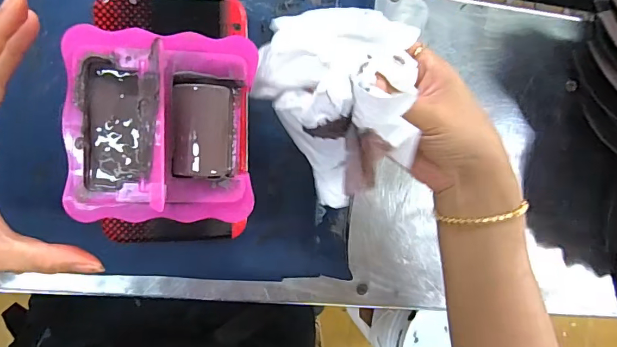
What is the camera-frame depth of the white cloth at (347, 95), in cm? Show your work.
Opposite edges: (337, 7), (336, 209)
True size parallel to the image plane: about 13.2 cm
Size in the image = sqrt((337 - 336)^2 + (209 - 7)^2) = 202 px
Focal length: about 430 px
Distance from the camera = focal length * true size / size in the image = 430 * 13.2 / 202 = 28.1 cm
